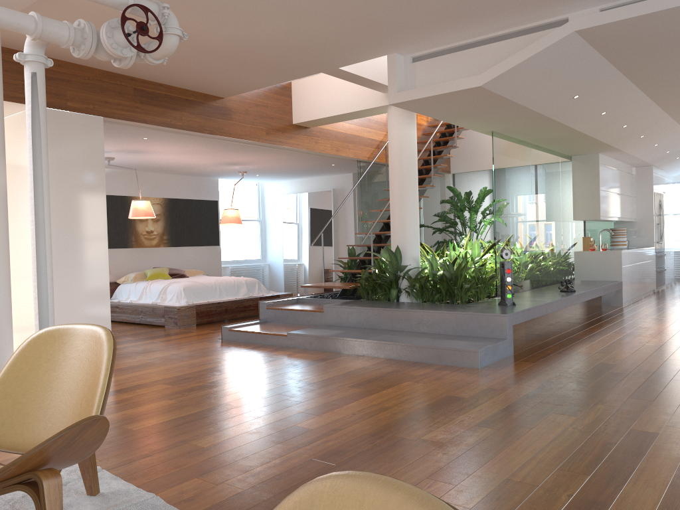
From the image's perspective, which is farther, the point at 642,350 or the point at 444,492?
the point at 642,350

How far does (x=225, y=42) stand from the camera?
15.8ft

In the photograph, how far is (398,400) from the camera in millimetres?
3858

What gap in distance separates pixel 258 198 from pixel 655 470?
10438 millimetres

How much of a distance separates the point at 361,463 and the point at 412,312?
3.10 m

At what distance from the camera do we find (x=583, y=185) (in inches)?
350

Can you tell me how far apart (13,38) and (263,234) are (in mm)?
7920

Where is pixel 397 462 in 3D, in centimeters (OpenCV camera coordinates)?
(27, 97, 276)

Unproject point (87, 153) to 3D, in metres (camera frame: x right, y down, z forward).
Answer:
(-2.27, -0.92, 5.30)

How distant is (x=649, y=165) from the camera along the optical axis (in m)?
10.5

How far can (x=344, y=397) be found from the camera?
3967mm

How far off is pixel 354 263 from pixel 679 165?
730 centimetres

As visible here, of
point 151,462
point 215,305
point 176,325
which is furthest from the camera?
point 215,305

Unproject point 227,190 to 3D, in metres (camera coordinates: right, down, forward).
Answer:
(-2.23, -1.27, 11.67)

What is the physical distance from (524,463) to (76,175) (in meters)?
4.38

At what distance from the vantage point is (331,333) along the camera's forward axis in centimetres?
586

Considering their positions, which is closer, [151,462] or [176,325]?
[151,462]

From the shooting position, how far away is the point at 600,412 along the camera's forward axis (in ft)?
11.3

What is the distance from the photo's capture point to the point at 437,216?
981 cm

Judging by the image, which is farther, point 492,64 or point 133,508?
point 492,64

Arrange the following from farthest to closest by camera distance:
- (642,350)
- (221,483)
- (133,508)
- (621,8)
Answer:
(642,350)
(621,8)
(221,483)
(133,508)

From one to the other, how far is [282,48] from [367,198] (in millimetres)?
4162

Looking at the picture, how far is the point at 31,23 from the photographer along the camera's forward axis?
3.11m
